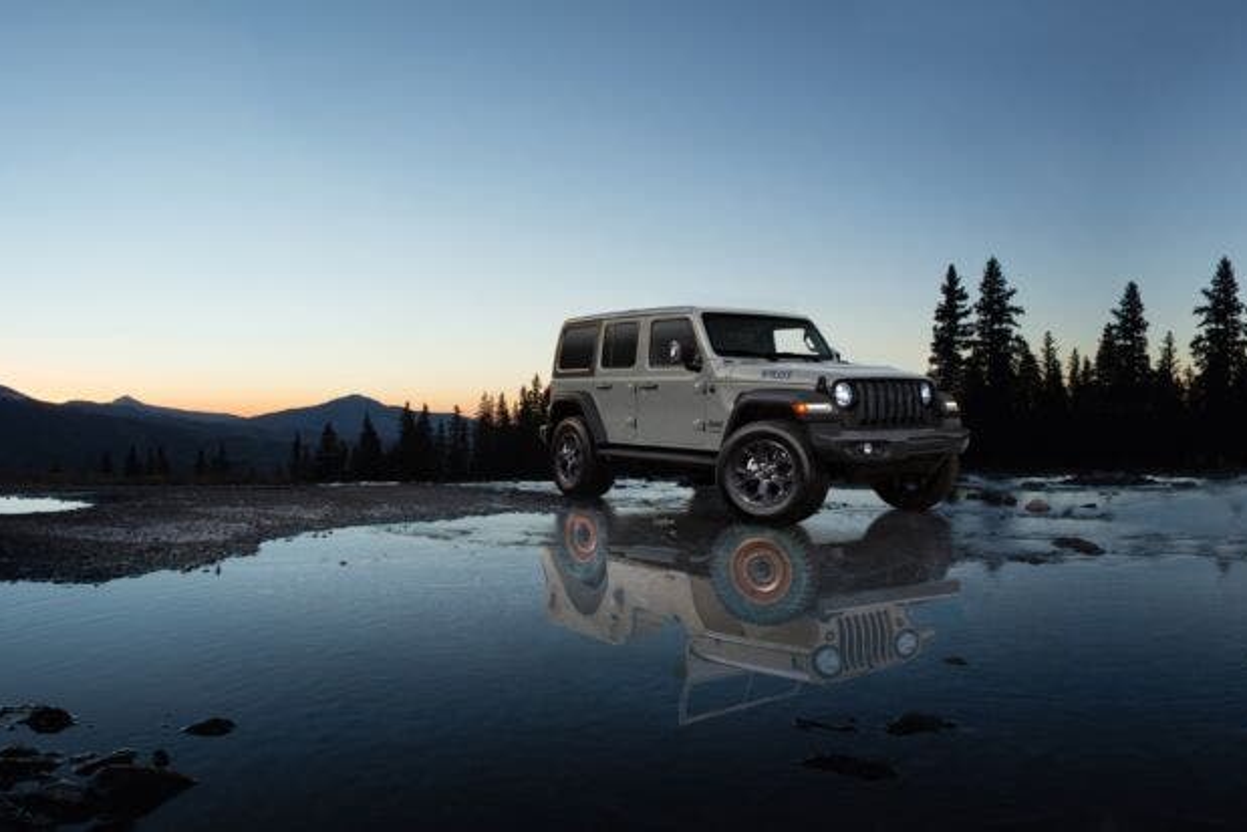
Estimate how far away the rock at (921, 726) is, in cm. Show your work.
Opposite edges: (885, 730), (956, 723)
True size ~ 25.4 cm
Size in the image = sqrt((956 - 885)**2 + (730 - 723)**2) = 71 px
Focal length ~ 960 px
Depth = focal length * true size / size in the image = 960 * 25.4 / 71 = 343.4 cm
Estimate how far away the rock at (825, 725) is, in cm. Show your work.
Opposite edges: (793, 723), (857, 729)
True size ~ 23.3 cm
Size in the image = sqrt((857 - 793)**2 + (729 - 723)**2) = 64 px
Depth = focal length * true size / size in the image = 960 * 23.3 / 64 = 349.5 cm
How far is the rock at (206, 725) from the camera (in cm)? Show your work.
Opposite edges: (184, 727), (237, 727)
True size ~ 19.8 cm
Size in the image = 237 - 184 = 53 px
Depth = focal length * true size / size in the image = 960 * 19.8 / 53 = 358.6 cm
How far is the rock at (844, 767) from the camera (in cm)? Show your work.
Opposite edges: (805, 758), (897, 774)
True size ~ 29.9 cm
Size in the image = sqrt((897 - 805)**2 + (774 - 758)**2) = 93 px
Depth = focal length * true size / size in the image = 960 * 29.9 / 93 = 308.6 cm
